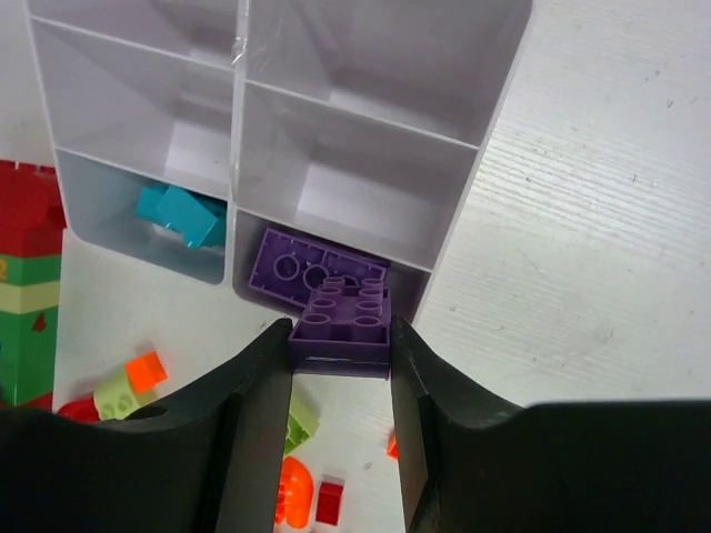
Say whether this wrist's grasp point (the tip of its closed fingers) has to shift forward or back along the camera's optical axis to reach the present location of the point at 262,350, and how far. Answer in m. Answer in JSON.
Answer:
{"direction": "back", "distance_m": 0.038}

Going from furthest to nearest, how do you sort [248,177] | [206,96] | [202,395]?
[206,96] > [248,177] > [202,395]

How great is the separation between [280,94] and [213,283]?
10.4 centimetres

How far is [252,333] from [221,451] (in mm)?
238

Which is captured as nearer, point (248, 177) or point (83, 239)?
point (248, 177)

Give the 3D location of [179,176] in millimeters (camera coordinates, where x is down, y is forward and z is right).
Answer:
(-61, 284, -116)

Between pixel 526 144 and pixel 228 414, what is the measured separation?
24.3cm

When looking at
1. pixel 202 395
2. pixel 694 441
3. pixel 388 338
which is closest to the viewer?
pixel 694 441

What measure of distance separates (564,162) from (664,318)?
0.111 metres

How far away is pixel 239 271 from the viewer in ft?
0.725

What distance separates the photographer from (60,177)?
8.45 inches

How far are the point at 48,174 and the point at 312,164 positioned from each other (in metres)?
0.181

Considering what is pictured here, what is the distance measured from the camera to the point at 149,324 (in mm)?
312

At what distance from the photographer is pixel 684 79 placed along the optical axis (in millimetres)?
243

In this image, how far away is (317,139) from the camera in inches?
10.51

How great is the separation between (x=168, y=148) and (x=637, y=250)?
0.301m

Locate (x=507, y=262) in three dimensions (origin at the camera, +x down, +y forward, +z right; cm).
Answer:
(-0.4, 27.0, 9.2)

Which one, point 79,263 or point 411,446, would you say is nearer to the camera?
point 411,446

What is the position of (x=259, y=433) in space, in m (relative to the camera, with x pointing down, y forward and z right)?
(0.035, 0.093, -0.021)

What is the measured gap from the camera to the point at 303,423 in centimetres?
28.1

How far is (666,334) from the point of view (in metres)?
0.261

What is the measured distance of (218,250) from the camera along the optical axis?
0.899 ft

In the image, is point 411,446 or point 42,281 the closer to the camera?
point 411,446

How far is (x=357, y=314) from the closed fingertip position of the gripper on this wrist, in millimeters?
6

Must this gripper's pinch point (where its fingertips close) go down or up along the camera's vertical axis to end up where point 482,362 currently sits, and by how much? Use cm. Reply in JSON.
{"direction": "down", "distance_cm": 4.0}

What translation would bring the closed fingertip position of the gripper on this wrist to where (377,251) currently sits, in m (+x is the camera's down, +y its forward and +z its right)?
(-0.027, 0.046, 0.014)

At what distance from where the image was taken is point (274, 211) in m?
0.239
